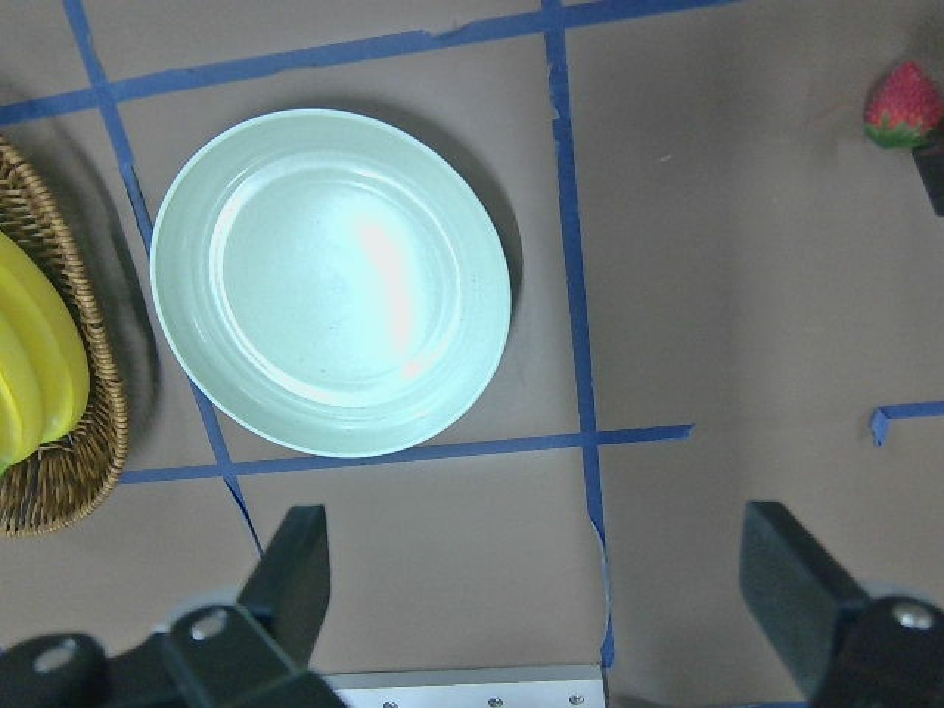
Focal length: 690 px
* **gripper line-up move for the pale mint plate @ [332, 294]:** left: 4.0 inches / up: 0.9 inches
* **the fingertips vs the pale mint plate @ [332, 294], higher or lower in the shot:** lower
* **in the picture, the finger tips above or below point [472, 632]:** above
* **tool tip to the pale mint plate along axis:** 9.4 inches
